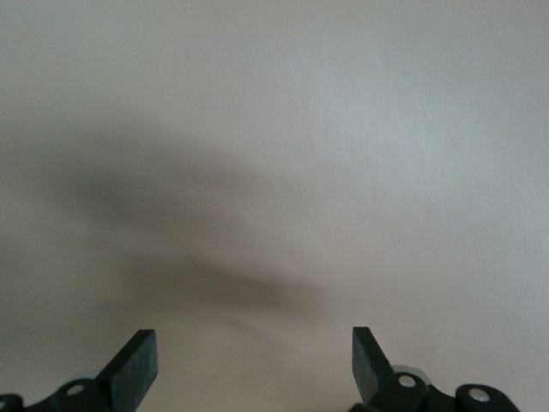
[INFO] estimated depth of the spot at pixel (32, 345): 20.4 cm
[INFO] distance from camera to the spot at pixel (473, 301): 21.6 cm
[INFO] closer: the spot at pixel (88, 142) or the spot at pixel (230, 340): the spot at pixel (88, 142)
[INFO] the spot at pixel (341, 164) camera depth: 19.3 cm
